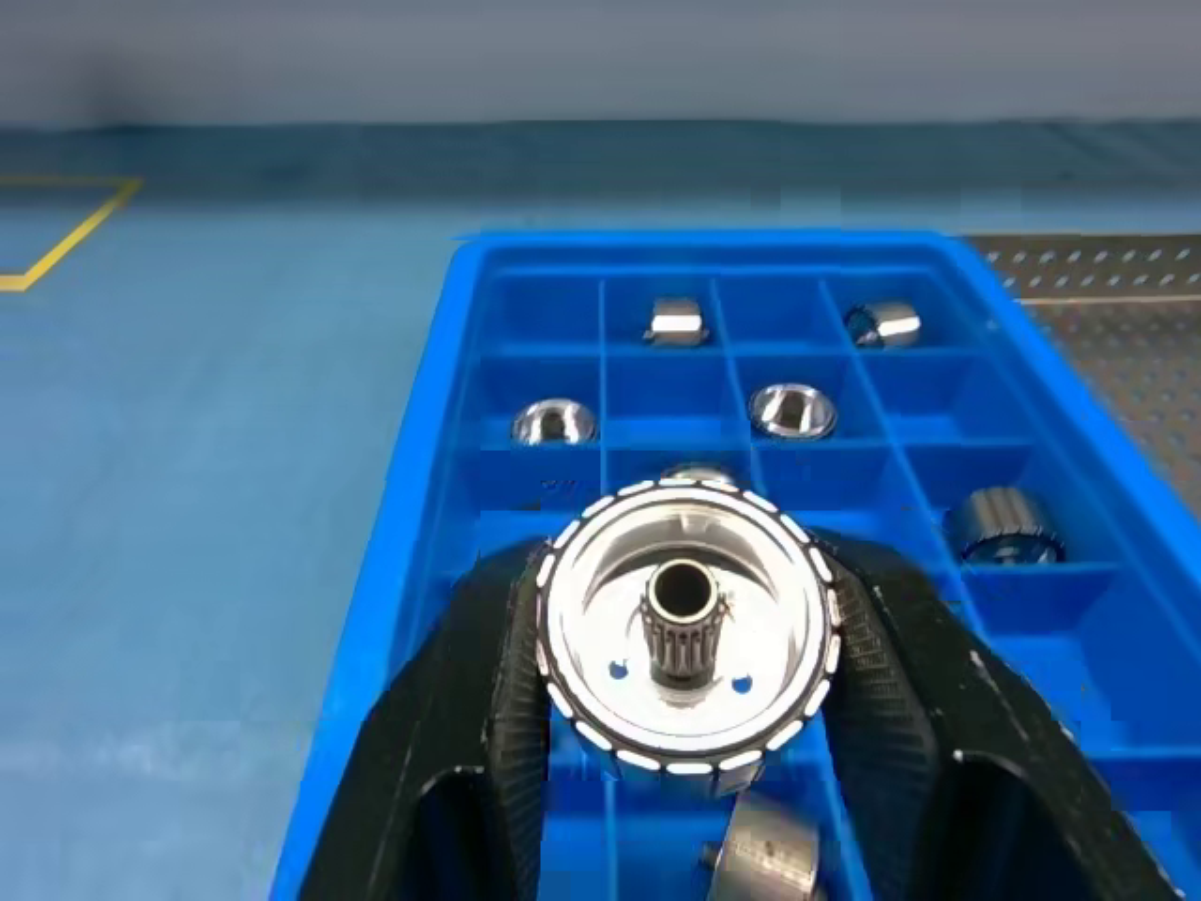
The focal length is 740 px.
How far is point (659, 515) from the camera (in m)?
0.092
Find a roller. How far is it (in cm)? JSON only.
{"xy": [684, 631], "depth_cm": 7.6}
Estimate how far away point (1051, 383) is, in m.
0.255
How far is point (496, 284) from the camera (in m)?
0.319
